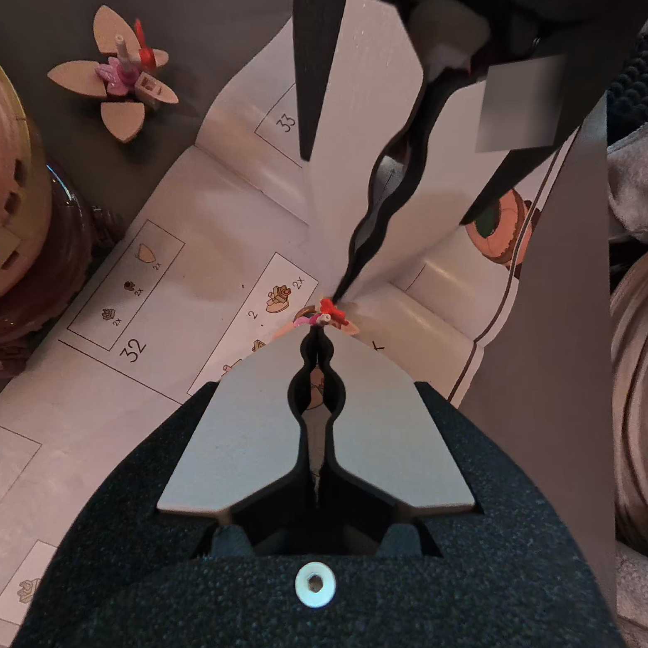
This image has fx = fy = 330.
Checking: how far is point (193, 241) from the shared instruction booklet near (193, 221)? My estimate is 0.009 m.
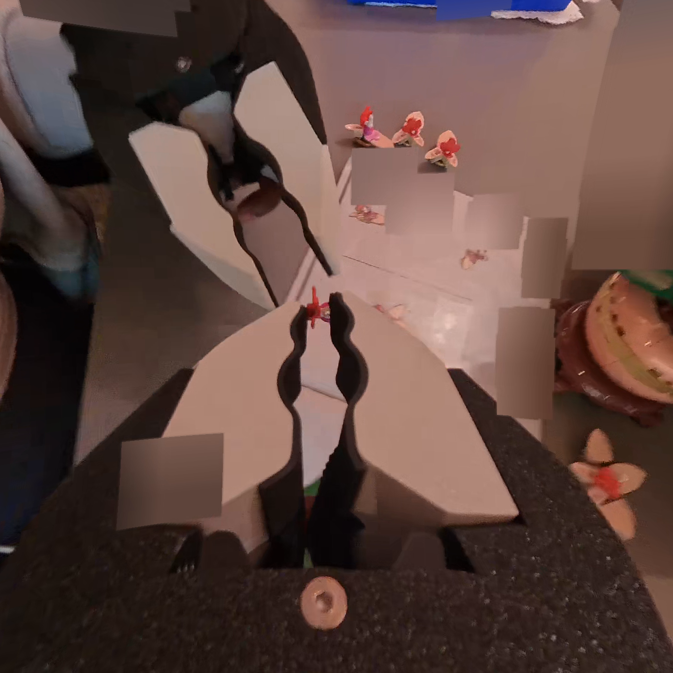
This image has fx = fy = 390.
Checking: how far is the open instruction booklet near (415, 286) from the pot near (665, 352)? My estimate is 0.141 m.
